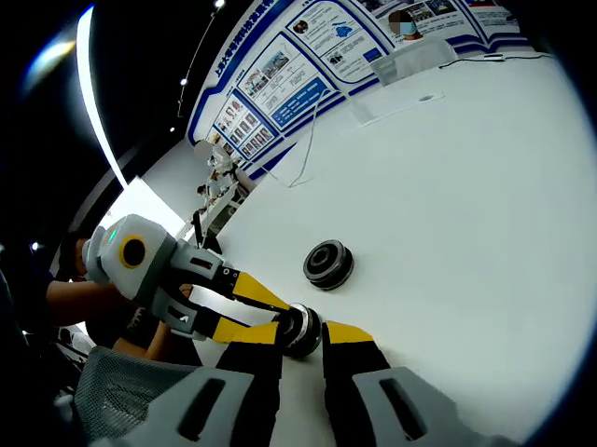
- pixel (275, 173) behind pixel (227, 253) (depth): 27.2 cm
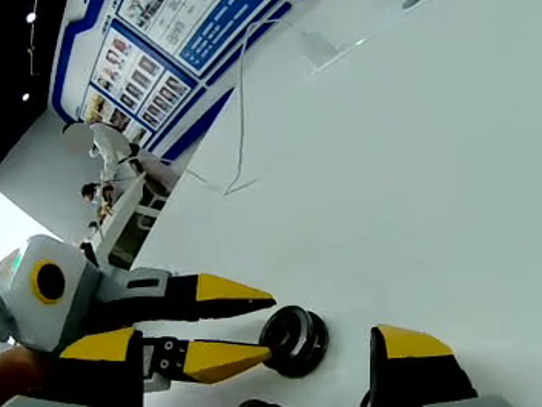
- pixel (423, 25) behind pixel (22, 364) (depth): 12.9 cm
